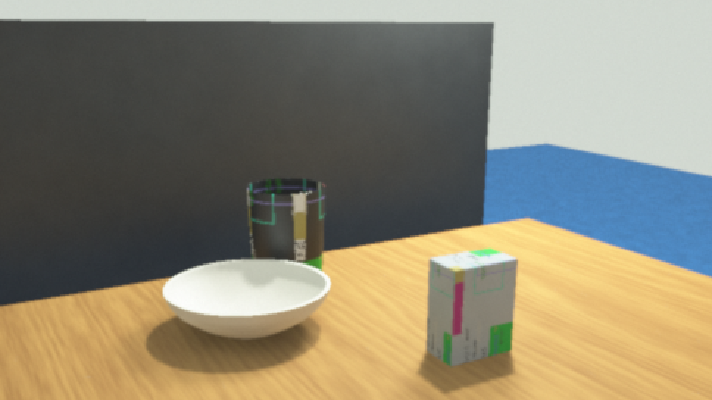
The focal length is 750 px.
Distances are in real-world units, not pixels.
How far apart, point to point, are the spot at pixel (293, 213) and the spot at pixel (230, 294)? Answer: 123mm
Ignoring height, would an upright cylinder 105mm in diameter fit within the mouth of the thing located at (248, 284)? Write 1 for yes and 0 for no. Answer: 1
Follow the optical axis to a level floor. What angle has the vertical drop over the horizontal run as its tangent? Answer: 13 degrees
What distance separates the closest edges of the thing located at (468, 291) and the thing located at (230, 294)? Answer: 112mm
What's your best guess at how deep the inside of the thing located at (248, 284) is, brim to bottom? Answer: 47mm
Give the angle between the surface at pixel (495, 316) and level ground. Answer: 90 degrees
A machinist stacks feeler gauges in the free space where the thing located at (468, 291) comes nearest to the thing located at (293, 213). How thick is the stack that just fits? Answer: 225mm
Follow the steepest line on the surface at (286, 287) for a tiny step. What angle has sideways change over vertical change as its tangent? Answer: 49 degrees
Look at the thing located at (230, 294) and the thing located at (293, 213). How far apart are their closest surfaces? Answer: 22mm
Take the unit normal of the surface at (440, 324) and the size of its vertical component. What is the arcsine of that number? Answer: 0 degrees
